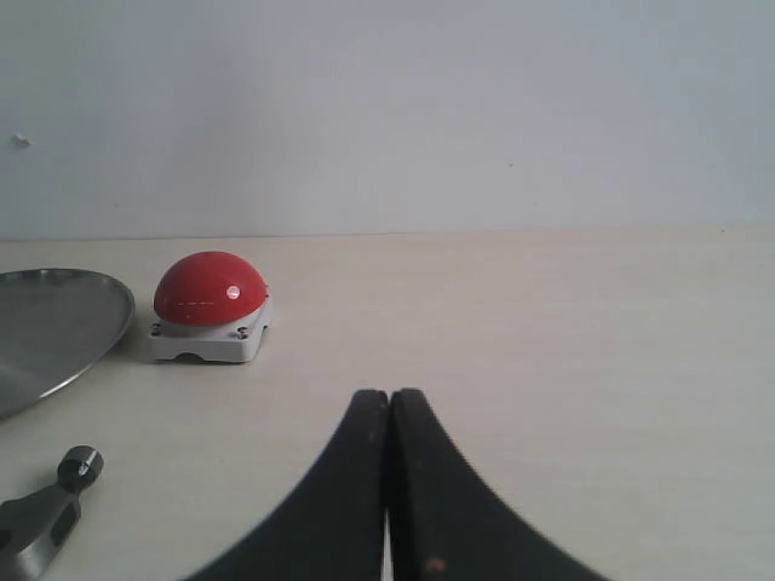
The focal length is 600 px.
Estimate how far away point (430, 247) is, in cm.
66.1
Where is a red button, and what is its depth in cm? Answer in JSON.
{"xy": [208, 291], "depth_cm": 47.4}
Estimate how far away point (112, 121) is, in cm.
64.3
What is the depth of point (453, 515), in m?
0.074
